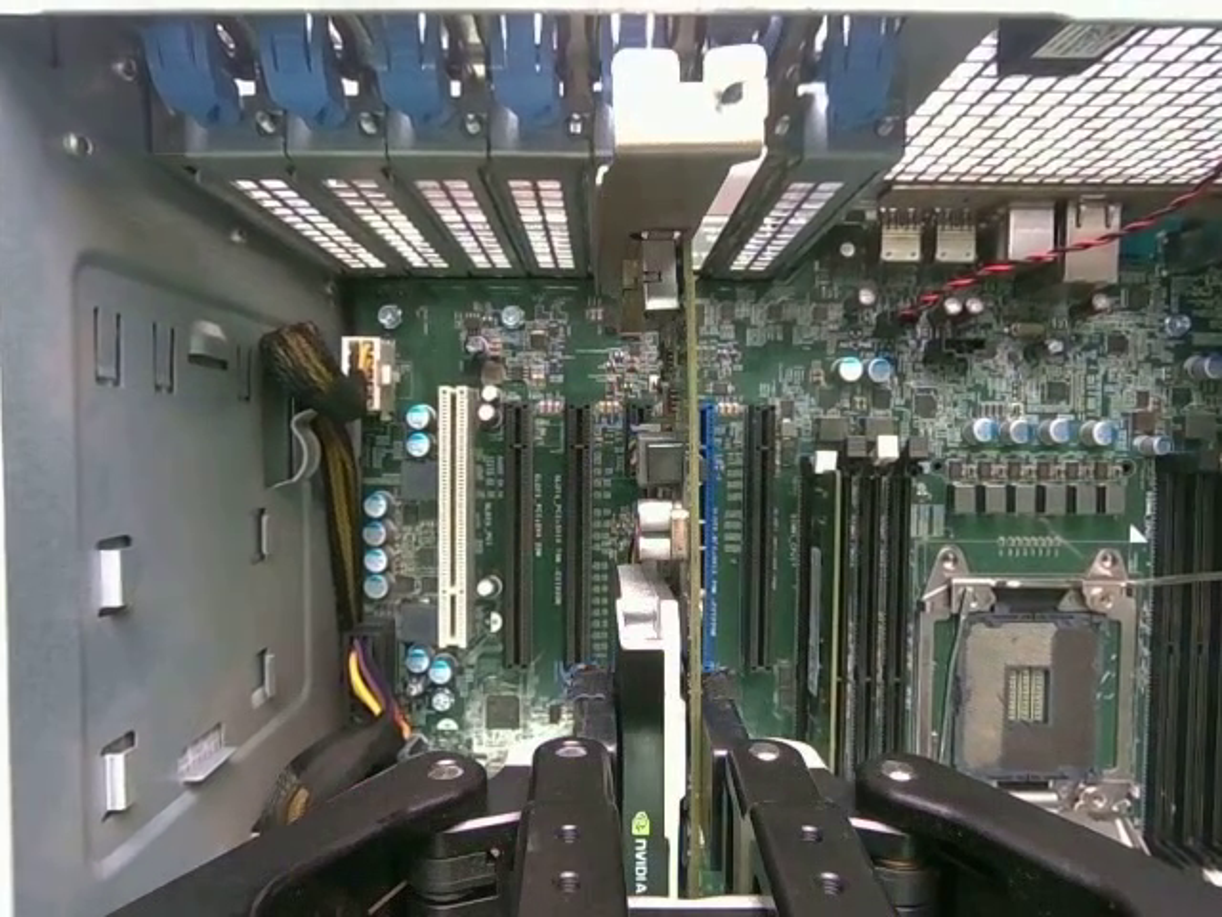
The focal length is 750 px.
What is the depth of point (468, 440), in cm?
24.6
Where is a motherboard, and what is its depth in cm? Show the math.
Pixel: (930, 526)
Endpoints: (365, 533), (1173, 533)
Size in the image = 1173 − 365 = 808 px
True size ≈ 27.5 cm
Distance from the camera = focal length × true size ÷ size in the image = 750 × 27.5 ÷ 808 = 25.5 cm
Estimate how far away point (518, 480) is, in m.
0.256
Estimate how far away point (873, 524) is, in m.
0.256
